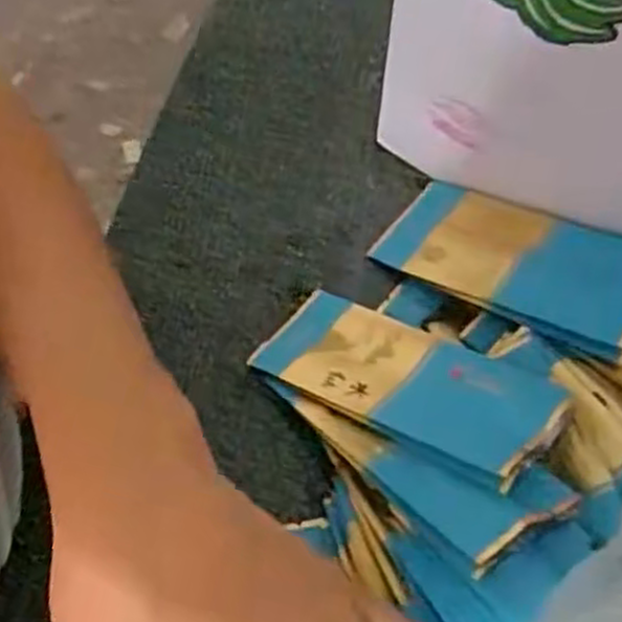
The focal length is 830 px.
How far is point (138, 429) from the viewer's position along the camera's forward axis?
27.5 cm

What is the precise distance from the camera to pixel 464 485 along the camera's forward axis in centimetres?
31.0

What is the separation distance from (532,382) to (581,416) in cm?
2.3

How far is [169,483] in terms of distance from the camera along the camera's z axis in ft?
0.862

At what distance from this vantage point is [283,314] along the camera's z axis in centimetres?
39.5

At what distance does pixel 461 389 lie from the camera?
1.125 ft

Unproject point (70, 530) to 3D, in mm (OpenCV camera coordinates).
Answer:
(-74, 68, 243)

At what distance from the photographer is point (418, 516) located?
0.308 m

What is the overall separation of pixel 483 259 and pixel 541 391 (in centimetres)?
8.0

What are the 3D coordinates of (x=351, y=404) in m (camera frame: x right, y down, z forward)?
(0.016, 0.040, 0.348)

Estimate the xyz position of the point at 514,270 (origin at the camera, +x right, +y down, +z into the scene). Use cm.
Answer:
(9.0, -1.7, 38.6)

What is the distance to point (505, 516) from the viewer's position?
11.81 inches

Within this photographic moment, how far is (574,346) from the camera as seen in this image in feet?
1.158

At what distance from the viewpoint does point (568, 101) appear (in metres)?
0.352
